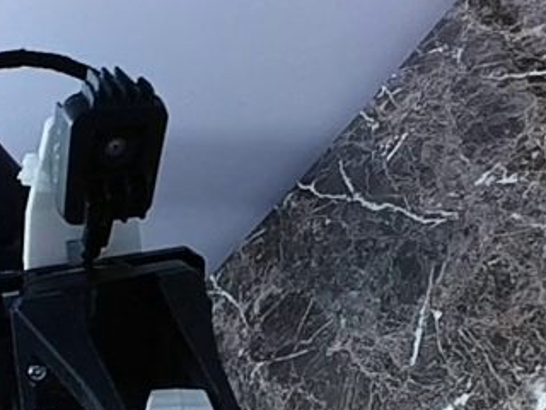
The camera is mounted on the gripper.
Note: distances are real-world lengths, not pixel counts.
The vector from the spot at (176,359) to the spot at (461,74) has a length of 49.6 cm.
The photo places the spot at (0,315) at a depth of 20.9 cm.
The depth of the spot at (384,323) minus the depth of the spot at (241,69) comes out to -26.9 cm.
